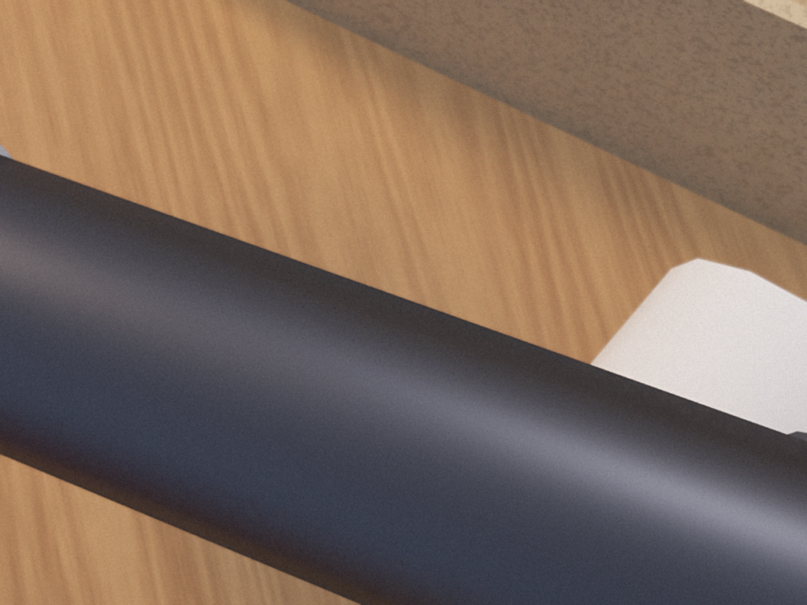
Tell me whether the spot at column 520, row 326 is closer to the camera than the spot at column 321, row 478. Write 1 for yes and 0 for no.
0
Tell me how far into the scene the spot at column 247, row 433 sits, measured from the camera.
13.1 inches
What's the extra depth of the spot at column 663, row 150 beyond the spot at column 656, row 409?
10.9 inches
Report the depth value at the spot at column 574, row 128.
25.0 inches
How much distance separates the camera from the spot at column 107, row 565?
23.3 inches
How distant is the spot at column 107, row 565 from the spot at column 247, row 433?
11.2 inches
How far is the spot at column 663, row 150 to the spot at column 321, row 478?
12.9 inches
